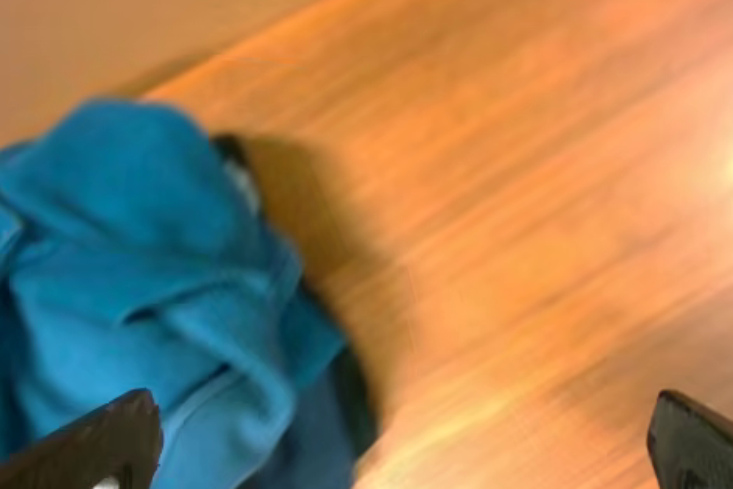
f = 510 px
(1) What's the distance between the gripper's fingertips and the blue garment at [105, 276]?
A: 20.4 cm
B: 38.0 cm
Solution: A
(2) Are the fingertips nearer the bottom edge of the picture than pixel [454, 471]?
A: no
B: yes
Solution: A
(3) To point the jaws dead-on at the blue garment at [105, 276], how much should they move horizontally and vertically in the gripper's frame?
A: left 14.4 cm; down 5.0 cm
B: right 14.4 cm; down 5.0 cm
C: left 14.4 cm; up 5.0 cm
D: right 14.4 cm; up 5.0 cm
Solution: A
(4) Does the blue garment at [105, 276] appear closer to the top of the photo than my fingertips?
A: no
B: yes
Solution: B
